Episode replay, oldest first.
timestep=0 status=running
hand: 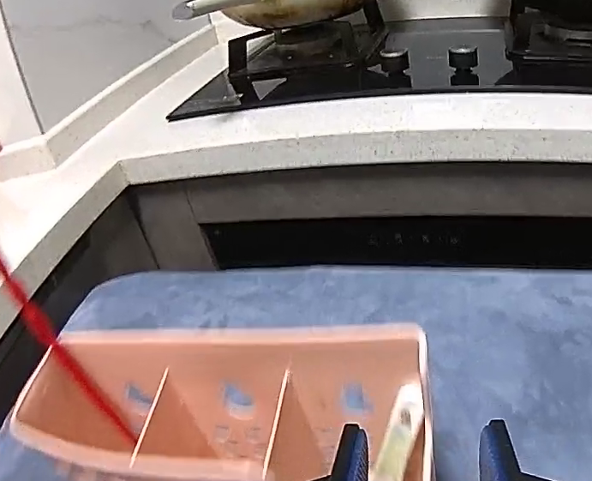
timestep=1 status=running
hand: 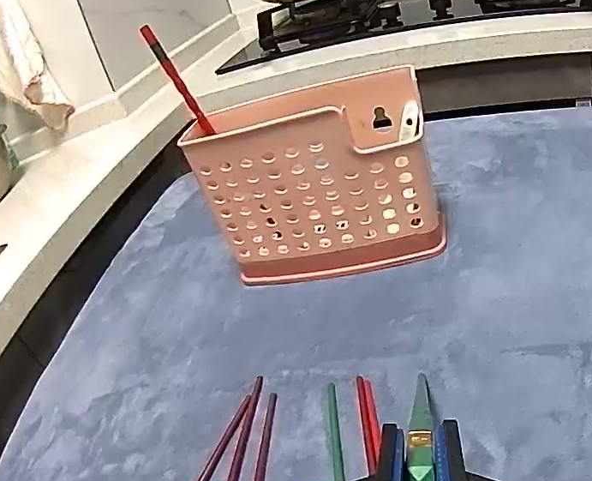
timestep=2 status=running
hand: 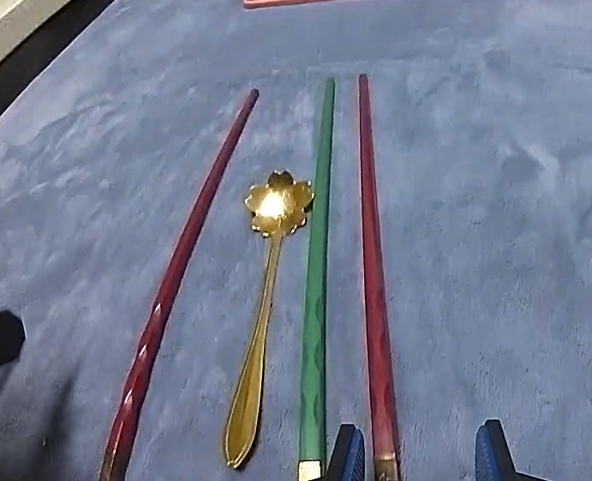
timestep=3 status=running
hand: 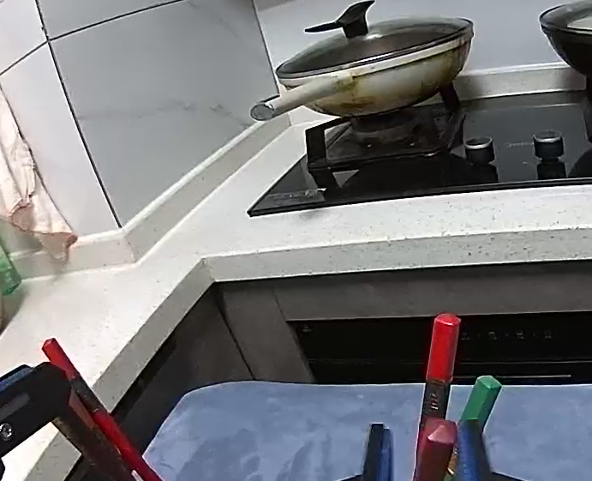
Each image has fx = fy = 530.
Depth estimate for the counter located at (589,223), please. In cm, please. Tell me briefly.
Close to 48.6 centimetres.
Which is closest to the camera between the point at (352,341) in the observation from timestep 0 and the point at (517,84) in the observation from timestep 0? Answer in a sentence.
I'd say the point at (352,341) in the observation from timestep 0.
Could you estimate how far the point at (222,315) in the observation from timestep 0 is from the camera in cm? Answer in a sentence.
I'd say 46.1 centimetres.
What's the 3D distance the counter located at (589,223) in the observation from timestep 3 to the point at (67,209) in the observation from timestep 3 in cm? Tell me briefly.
approx 74.1 centimetres
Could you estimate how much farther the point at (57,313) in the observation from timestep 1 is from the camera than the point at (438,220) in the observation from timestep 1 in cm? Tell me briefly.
Around 20.6 centimetres deeper.
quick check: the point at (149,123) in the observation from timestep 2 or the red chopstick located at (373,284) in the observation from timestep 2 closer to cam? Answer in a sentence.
The red chopstick located at (373,284) in the observation from timestep 2 is nearer.
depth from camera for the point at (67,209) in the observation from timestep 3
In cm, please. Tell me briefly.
Somewhere near 80.2 centimetres.
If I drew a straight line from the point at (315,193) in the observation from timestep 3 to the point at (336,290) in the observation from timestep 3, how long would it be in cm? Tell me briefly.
16.4 centimetres
